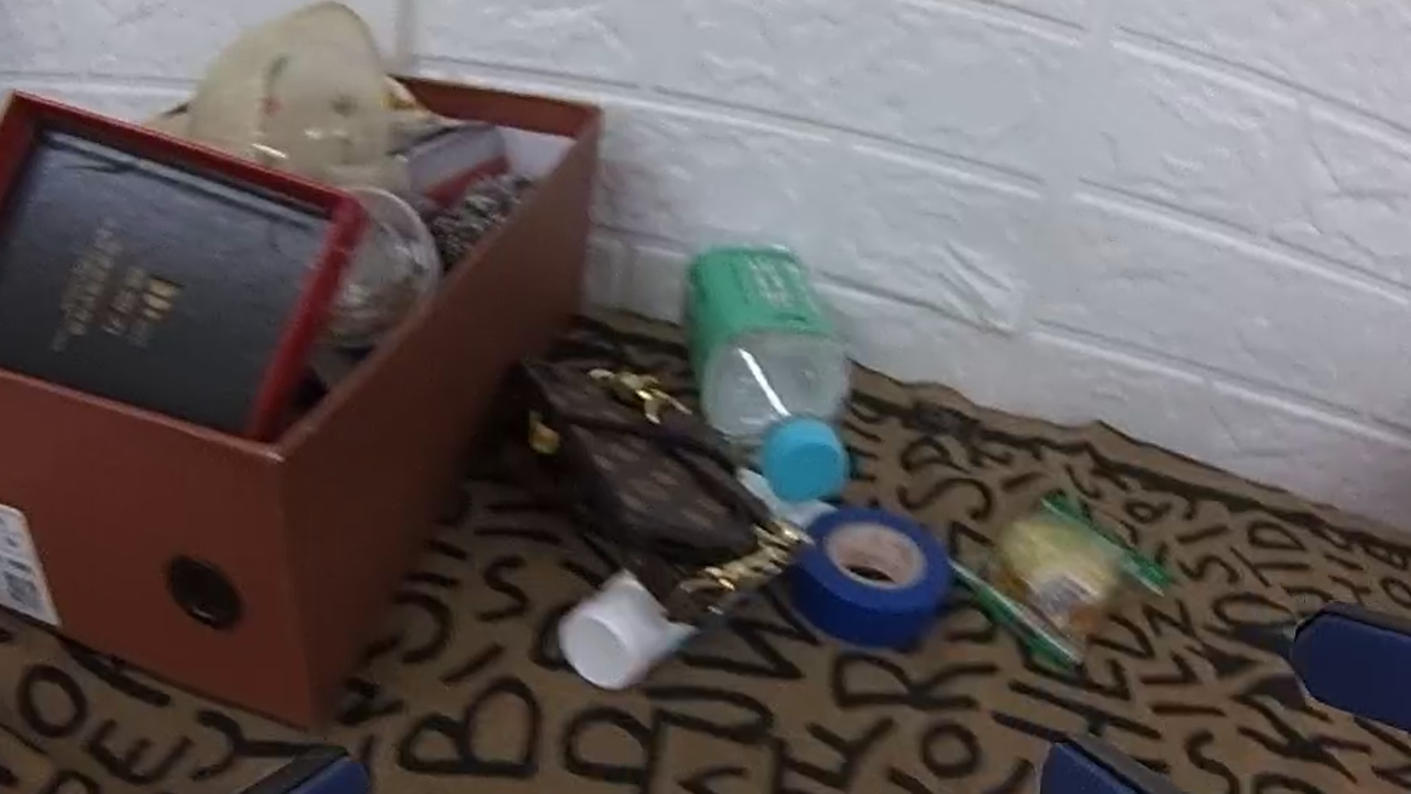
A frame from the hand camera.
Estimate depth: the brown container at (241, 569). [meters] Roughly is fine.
0.27 m
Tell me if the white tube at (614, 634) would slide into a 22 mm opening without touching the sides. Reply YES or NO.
NO
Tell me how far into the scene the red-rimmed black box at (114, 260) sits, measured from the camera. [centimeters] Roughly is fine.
28 cm
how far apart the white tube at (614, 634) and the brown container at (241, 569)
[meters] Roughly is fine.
0.11 m
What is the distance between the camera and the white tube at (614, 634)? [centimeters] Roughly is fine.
33 cm
